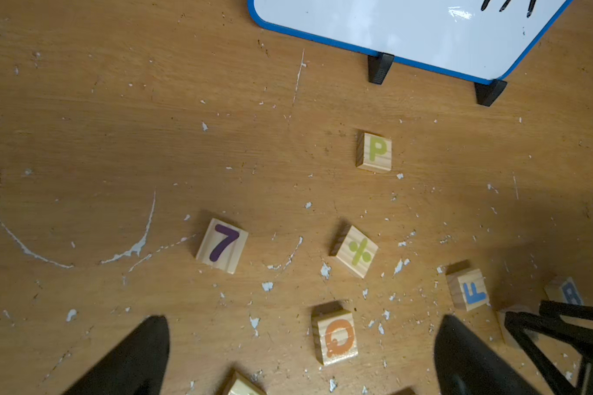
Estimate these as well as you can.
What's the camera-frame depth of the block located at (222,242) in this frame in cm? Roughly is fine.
21 centimeters
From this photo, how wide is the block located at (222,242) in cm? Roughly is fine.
3 centimeters
